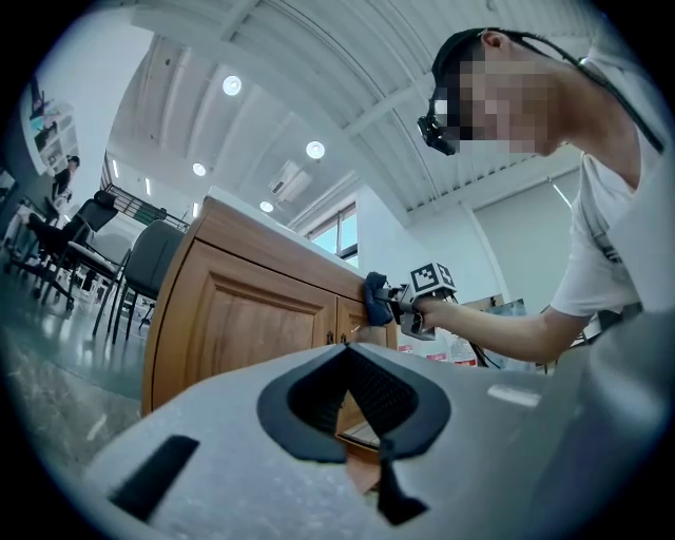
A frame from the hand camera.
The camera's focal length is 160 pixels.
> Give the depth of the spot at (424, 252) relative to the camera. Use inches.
100.8 in.
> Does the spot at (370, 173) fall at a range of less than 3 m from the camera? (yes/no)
Yes.
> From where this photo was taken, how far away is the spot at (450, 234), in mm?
2320 mm.
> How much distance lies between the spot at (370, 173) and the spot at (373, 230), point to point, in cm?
163.4 cm.
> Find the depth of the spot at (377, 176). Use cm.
207.9 cm.
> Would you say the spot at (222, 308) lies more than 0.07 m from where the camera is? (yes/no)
Yes.
